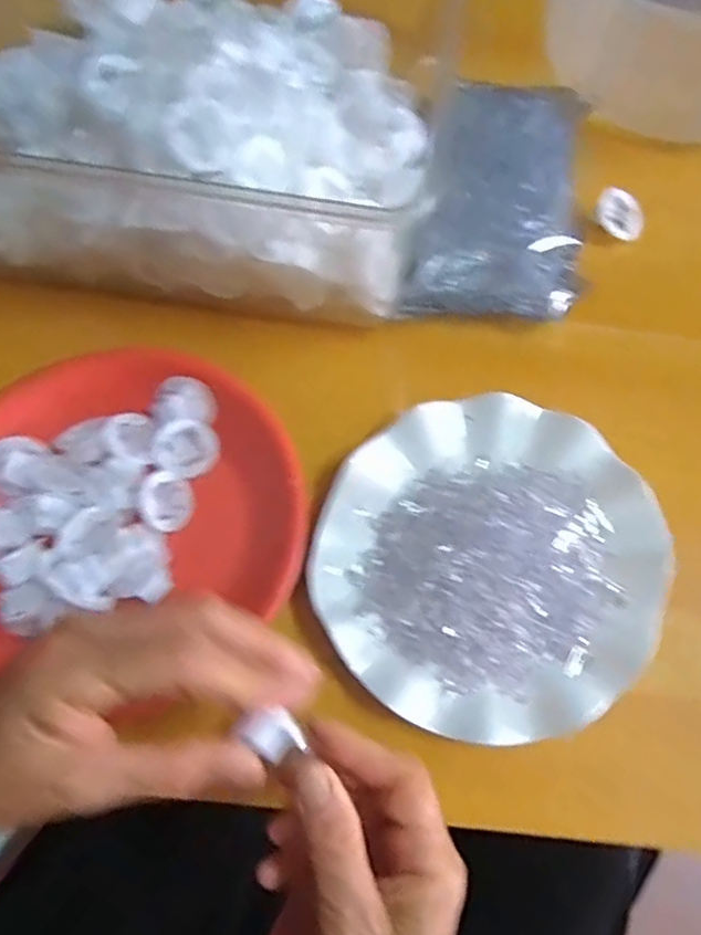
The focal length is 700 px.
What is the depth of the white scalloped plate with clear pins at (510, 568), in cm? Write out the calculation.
Opposite edges: (305, 568), (673, 568)
Physical size ≈ 19.9 cm
Apparent size = 673 − 305 = 368 px
Depth = focal length × physical size / apparent size = 700 × 19.9 / 368 = 37.9 cm
